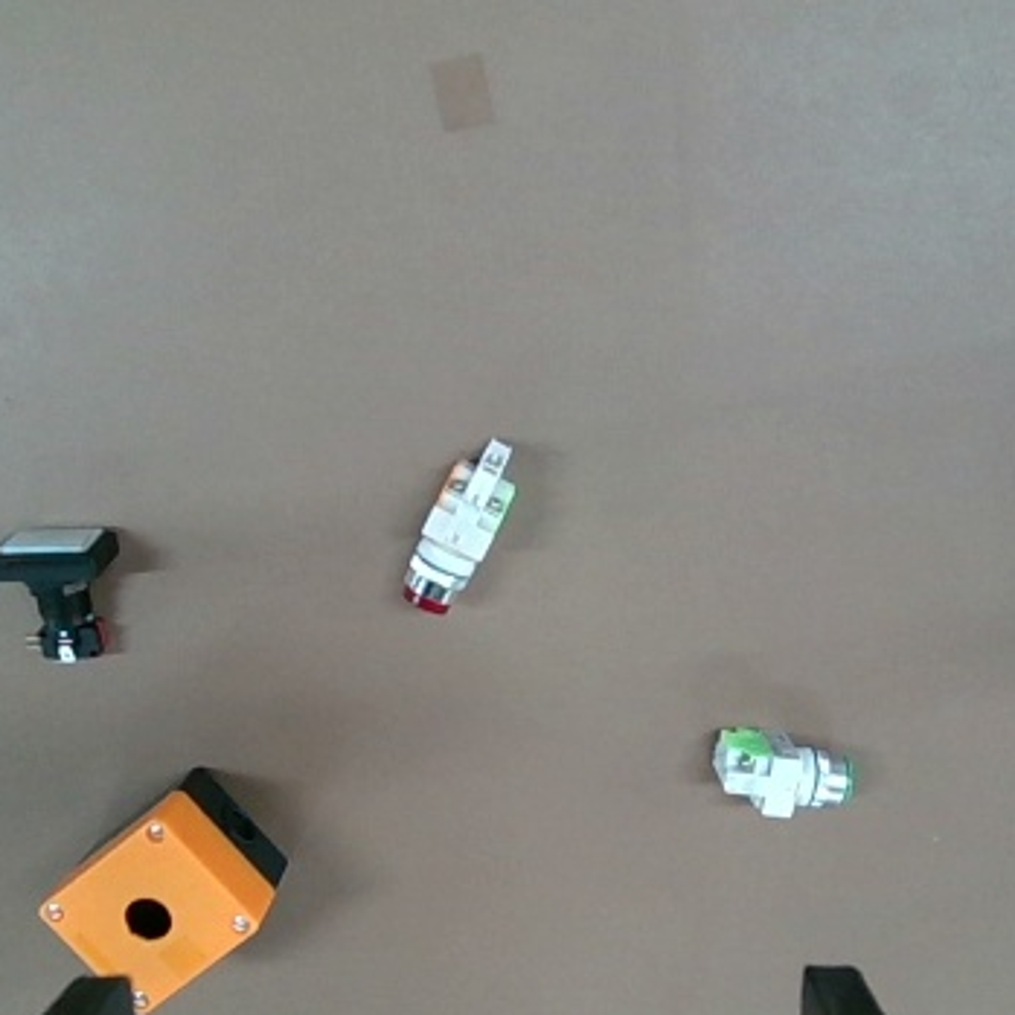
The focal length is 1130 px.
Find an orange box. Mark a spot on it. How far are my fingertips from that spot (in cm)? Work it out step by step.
Where the fingertips would meet: pixel (476, 997), depth ≈ 16.4 cm
Orange box: pixel (173, 894), depth ≈ 50.9 cm
Ahead = object depth - fingertip depth = 50.9 - 16.4 = 34.5 cm
Right of the fingertips ≈ -15.9 cm
Down from the fingertips ≈ 8.4 cm
Total distance = √(ahead² + right² + down²) = √(34.5² + (-15.9)² + 8.4²) = 38.9 cm
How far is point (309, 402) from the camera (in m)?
0.52
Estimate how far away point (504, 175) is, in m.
0.50
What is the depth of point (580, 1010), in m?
0.60
